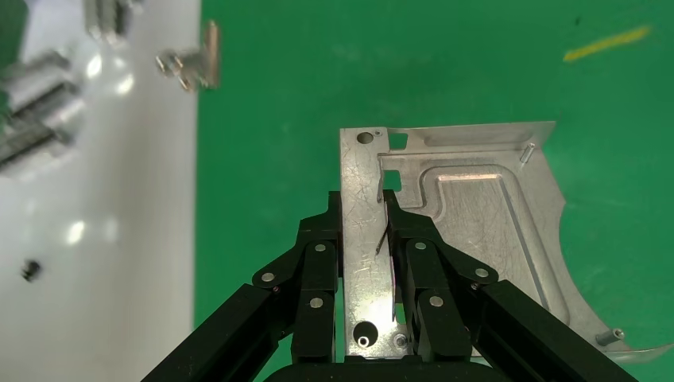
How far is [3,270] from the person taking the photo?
1.334ft

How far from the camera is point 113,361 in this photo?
0.34m
